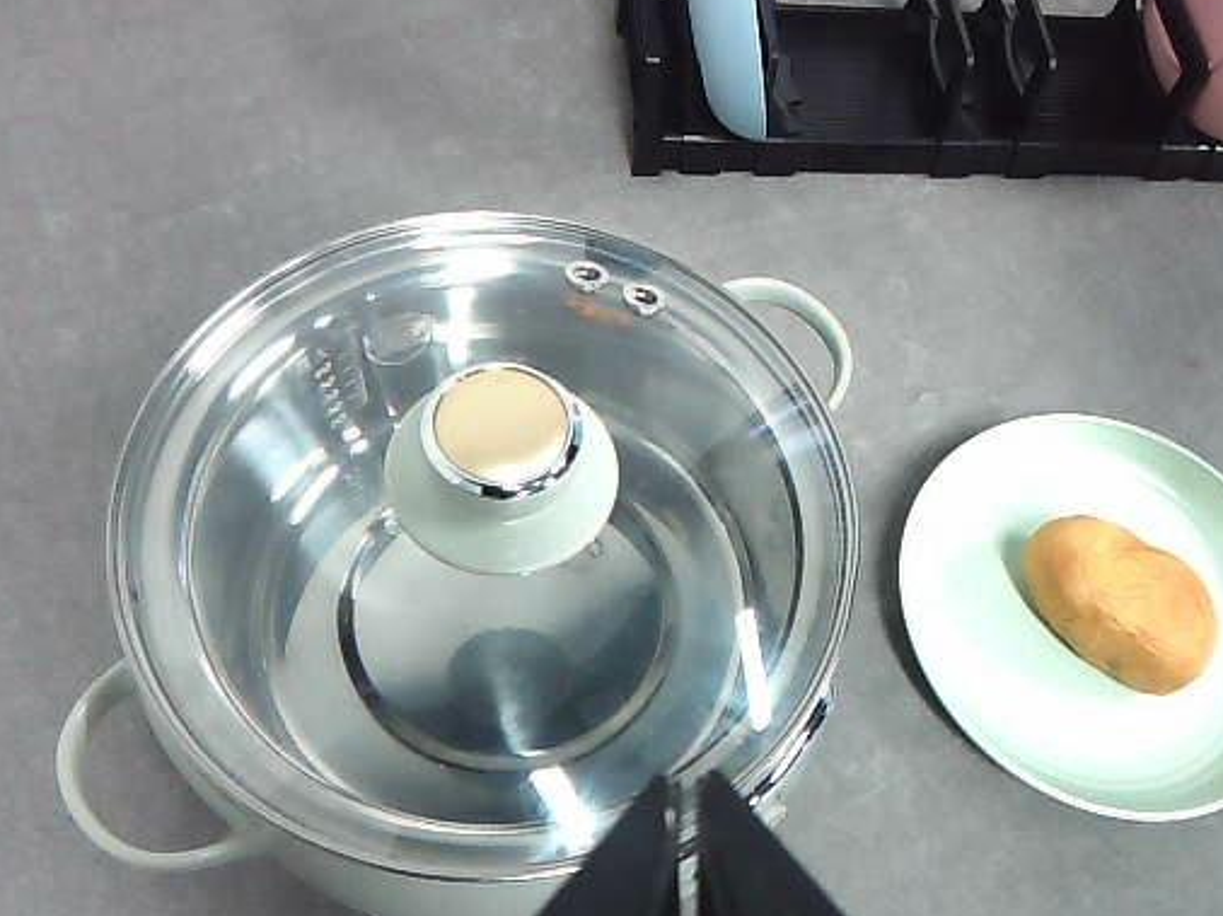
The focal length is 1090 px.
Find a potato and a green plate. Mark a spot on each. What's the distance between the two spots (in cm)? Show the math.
Potato: at (1132, 607), depth ≈ 50.0 cm
Green plate: at (1110, 748), depth ≈ 51.8 cm
Gap in the image plane ≈ 6.7 cm
Depth gap = 51.8 - 50.0 = 1.8 cm
Straight-line distance = √(gap in the image plane² + depth gap²) = √(6.7² + 1.8²) = 6.9 cm
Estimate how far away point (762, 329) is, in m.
0.415
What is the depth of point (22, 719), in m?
0.461
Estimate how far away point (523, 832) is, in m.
0.338
